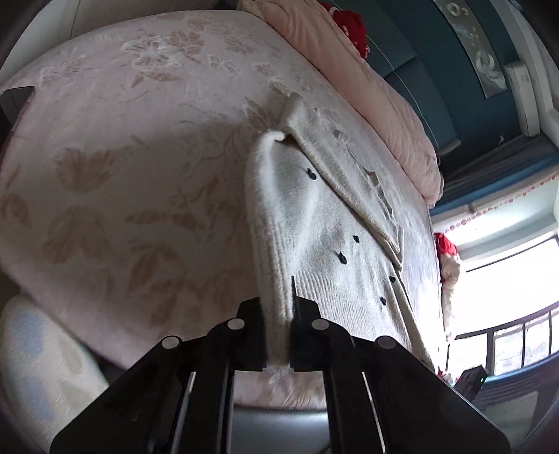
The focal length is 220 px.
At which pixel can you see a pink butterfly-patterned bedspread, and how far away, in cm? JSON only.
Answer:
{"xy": [122, 167], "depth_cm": 15.7}

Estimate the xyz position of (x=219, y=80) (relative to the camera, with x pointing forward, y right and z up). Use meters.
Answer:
(0.287, -0.100, 0.246)

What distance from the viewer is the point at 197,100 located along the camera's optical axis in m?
0.244

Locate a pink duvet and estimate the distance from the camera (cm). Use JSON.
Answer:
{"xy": [370, 91], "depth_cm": 76.9}

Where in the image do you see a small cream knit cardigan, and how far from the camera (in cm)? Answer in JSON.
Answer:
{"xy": [324, 223], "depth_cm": 29.2}

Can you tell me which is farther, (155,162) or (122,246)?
(155,162)

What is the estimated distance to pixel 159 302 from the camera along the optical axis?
152mm

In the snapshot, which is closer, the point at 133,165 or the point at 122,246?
the point at 122,246

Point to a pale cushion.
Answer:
(38, 376)

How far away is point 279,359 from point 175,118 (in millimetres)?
262

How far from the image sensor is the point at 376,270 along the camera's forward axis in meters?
0.357

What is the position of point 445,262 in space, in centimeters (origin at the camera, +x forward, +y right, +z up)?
(160.2, 163.0, -34.3)

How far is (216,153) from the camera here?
243mm

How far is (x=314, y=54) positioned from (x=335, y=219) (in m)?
0.779

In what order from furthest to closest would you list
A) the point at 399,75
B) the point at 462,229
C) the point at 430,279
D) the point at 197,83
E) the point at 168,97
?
the point at 462,229, the point at 399,75, the point at 430,279, the point at 197,83, the point at 168,97

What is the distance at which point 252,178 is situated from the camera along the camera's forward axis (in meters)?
0.198

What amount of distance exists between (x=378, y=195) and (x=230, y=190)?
1.409ft

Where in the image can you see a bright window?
[506,297]

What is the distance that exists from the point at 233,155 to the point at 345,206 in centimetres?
21.1

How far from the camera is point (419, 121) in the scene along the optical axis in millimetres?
1187

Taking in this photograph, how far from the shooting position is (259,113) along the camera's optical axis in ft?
1.089

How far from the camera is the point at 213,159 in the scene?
0.237 metres
